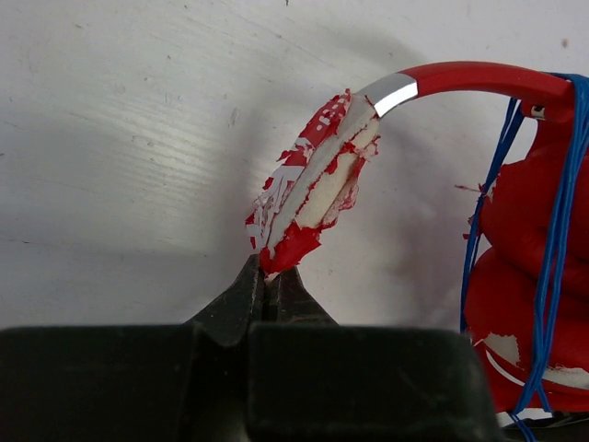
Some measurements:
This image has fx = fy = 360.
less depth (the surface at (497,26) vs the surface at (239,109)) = the surface at (239,109)
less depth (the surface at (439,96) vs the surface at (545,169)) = the surface at (545,169)
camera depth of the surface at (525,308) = 15 centimeters
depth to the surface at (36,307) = 13 centimeters
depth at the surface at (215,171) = 15 centimeters
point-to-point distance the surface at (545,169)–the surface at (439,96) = 9 centimeters
